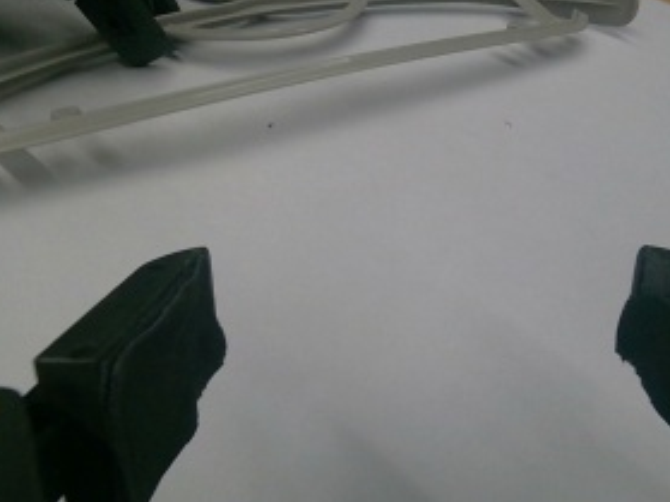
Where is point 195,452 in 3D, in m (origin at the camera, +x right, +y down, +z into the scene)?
(-0.036, 0.053, 0.141)

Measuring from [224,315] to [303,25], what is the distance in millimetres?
195

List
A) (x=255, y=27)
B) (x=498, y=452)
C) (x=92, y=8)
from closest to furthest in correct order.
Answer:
1. (x=498, y=452)
2. (x=92, y=8)
3. (x=255, y=27)

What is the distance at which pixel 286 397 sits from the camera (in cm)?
15.2

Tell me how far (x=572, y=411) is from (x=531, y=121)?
0.151 m

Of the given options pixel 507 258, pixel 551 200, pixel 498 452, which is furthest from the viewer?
pixel 551 200

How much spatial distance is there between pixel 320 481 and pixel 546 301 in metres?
0.097

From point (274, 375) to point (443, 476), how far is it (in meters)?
0.055

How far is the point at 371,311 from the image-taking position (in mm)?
172

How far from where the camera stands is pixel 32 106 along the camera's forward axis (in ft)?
0.780

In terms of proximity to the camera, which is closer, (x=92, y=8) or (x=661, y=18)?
(x=92, y=8)

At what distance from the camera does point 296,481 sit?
5.38 inches

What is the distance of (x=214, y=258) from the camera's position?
0.605ft

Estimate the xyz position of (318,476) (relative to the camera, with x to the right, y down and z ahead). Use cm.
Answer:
(-0.4, 5.9, 13.7)

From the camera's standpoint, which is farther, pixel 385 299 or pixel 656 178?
pixel 656 178

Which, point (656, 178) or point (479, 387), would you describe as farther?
point (656, 178)

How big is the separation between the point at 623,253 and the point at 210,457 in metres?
0.162

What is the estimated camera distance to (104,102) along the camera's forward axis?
9.53 inches

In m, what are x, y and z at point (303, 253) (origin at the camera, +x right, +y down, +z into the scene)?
(-0.011, 0.001, 0.187)

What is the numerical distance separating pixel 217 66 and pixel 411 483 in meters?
0.218

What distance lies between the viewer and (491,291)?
0.179m

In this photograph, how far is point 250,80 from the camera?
0.799 feet

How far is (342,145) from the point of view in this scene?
0.752 feet
